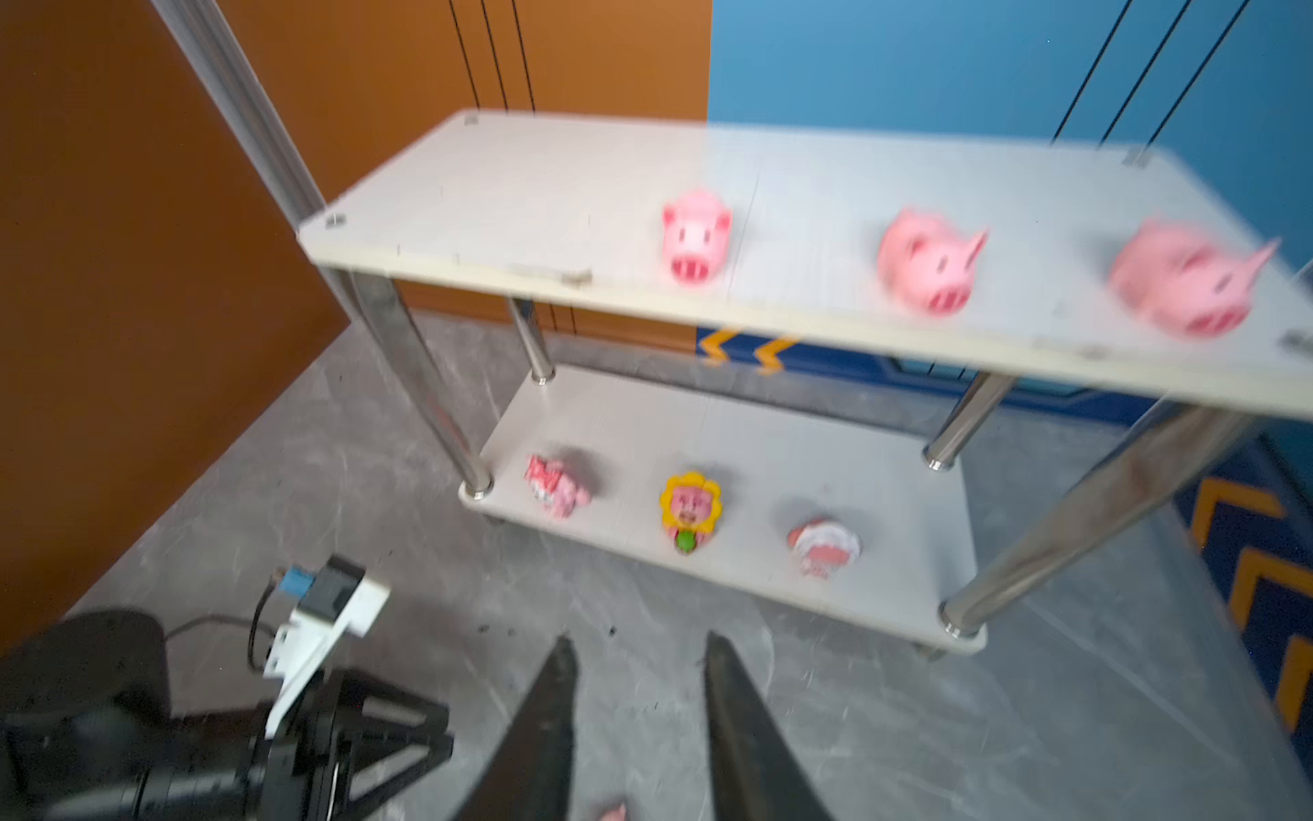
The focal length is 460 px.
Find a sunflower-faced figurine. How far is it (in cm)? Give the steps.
Pixel: (690, 500)
Edges: (673, 542), (704, 477)
Size in the image = sqrt((704 - 673)^2 + (542 - 477)^2) = 72 px
Real size: about 6.3 cm
Depth = focal length * real size / size in the image = 460 * 6.3 / 72 = 40.2 cm
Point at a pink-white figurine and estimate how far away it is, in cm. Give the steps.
Pixel: (558, 491)
Edges: (529, 459), (574, 508)
Size in the image = sqrt((574 - 529)^2 + (508 - 459)^2) = 67 px
Real size: about 6.1 cm
Depth = focal length * real size / size in the image = 460 * 6.1 / 67 = 41.9 cm
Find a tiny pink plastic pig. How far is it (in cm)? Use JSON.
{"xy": [695, 249], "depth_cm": 20.8}
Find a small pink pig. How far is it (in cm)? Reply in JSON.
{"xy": [927, 258], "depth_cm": 18.5}
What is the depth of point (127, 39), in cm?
50.5
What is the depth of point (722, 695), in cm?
7.5
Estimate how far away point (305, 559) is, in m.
0.52
